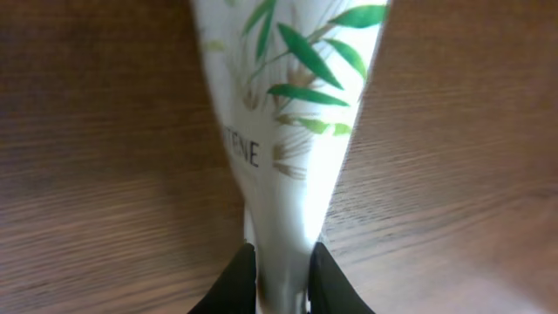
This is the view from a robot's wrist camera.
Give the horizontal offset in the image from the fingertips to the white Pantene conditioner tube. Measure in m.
left 0.003
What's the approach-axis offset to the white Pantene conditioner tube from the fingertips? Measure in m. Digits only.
0.025
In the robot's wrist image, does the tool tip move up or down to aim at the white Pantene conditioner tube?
up
